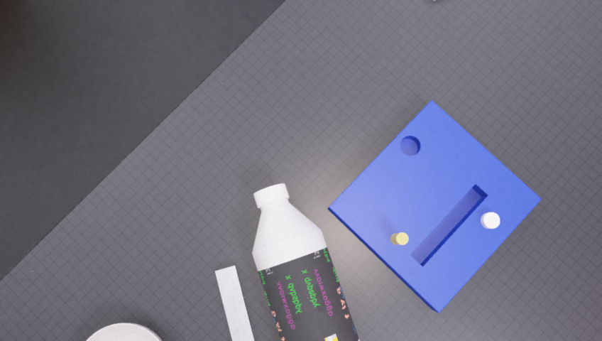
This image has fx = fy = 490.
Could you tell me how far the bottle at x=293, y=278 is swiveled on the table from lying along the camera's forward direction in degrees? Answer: 18°
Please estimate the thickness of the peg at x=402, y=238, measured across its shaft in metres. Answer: 0.010 meters
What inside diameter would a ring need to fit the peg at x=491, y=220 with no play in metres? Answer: 0.014 meters
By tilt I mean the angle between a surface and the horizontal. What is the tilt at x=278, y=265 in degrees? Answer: 21°
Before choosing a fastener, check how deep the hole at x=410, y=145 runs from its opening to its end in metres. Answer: 0.013 meters
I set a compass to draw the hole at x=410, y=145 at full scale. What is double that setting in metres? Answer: 0.019 meters
